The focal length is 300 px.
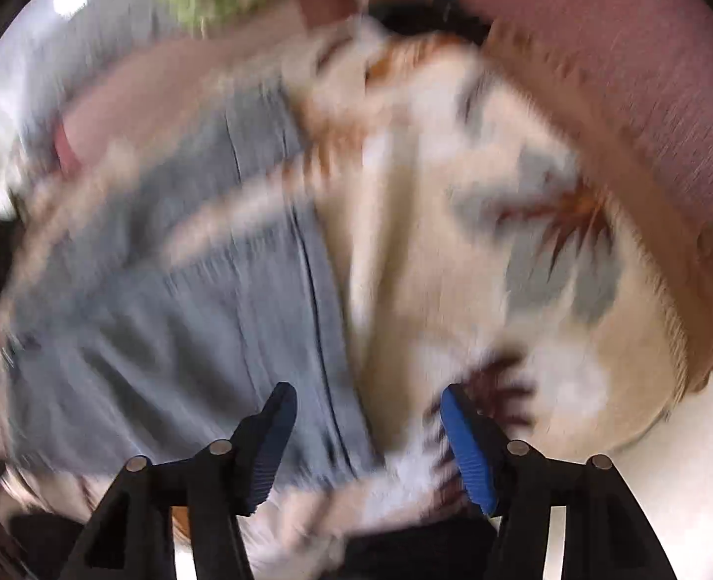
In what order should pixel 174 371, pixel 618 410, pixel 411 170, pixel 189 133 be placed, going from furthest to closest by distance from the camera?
1. pixel 189 133
2. pixel 411 170
3. pixel 174 371
4. pixel 618 410

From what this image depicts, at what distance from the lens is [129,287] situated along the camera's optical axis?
0.226 meters

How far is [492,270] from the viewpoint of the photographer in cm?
16.4

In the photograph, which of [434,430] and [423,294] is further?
[423,294]

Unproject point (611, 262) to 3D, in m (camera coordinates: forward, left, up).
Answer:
(0.146, -0.165, 0.021)

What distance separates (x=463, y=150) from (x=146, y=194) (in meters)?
0.318

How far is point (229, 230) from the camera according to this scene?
221 mm

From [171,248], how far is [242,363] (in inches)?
5.69

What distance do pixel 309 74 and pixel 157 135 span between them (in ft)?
0.922

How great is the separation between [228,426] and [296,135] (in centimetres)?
24.6

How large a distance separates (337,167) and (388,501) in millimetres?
237

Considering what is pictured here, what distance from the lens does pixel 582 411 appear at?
12.5cm

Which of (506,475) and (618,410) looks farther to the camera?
(618,410)

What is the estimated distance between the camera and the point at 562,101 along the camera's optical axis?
21.6 centimetres

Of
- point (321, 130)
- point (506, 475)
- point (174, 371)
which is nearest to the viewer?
point (506, 475)

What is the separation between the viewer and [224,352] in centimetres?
17.5

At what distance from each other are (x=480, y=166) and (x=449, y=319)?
125 mm

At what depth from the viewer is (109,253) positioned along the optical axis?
0.242 meters

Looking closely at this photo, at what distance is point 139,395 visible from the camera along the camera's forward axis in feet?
0.591

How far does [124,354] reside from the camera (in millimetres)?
196

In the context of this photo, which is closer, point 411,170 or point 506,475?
point 506,475

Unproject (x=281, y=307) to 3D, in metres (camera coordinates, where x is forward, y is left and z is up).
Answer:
(0.175, 0.044, -0.010)

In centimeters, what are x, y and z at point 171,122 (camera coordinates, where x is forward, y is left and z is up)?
(39.3, 31.8, 29.2)
